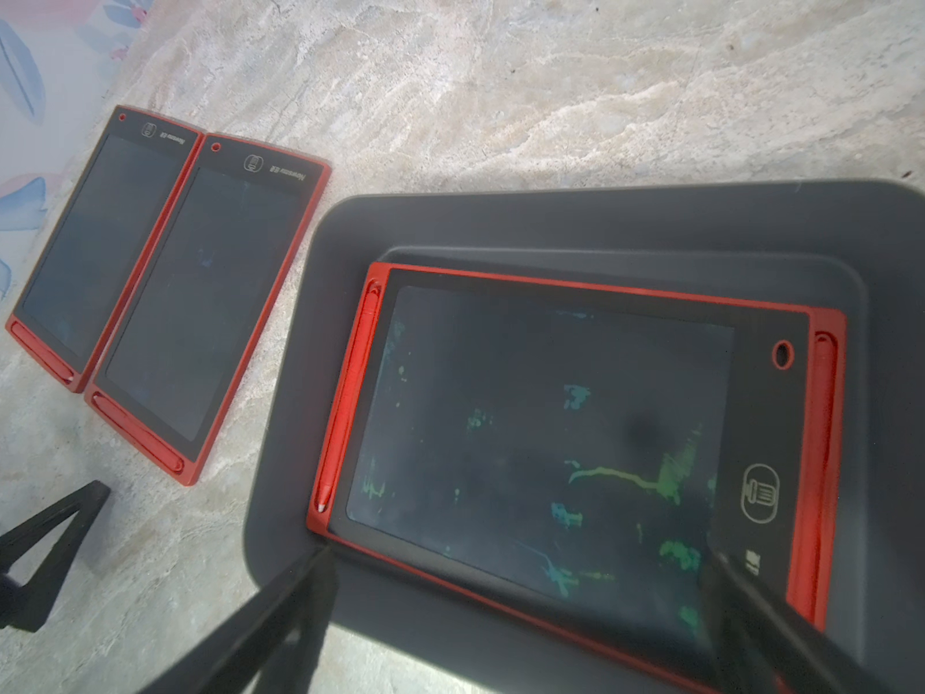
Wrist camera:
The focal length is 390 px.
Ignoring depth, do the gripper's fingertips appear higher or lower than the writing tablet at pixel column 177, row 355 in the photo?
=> lower
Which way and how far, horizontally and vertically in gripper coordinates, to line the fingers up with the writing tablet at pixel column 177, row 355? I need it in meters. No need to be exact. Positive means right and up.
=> (-0.26, -0.05)
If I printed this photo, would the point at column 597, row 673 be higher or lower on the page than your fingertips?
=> lower
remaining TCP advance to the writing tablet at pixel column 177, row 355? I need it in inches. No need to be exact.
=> 8
